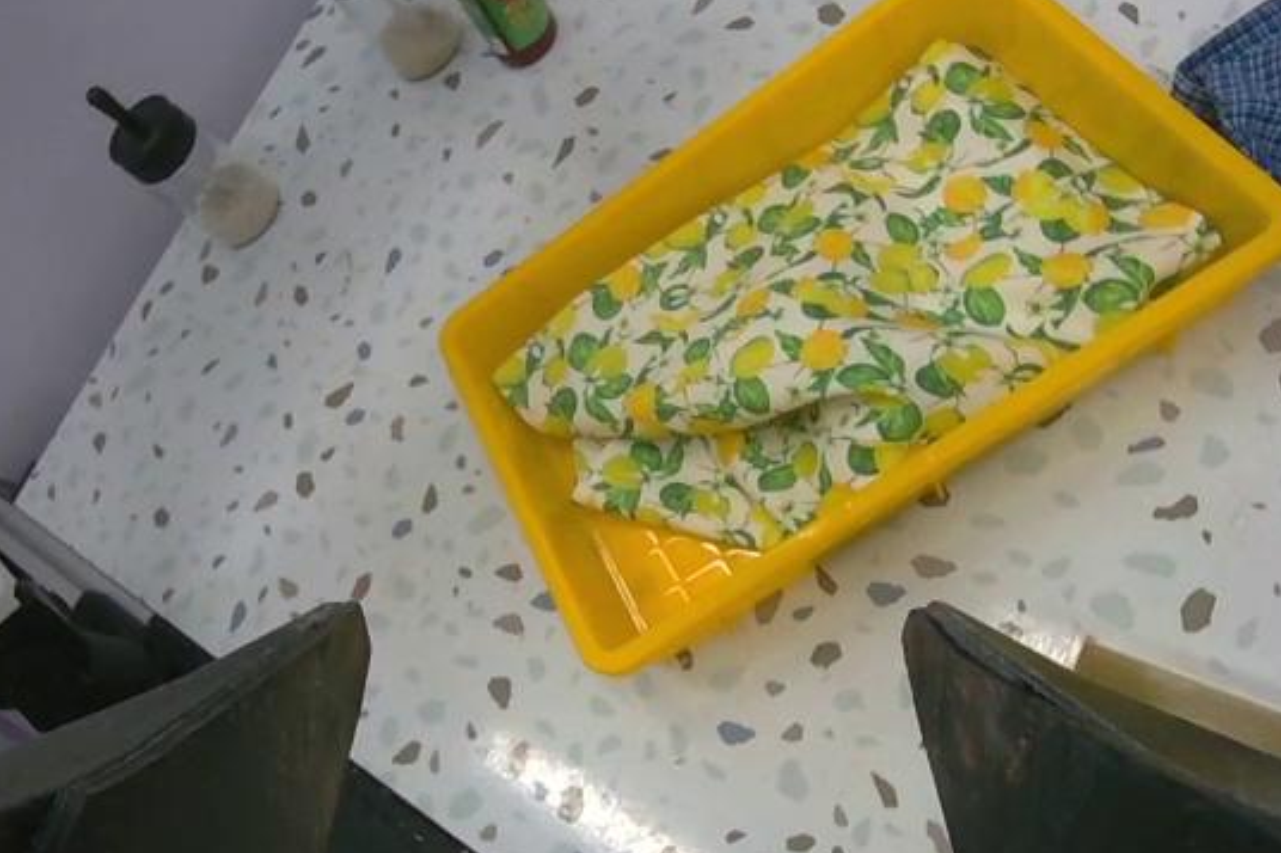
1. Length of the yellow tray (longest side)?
About 14.5in.
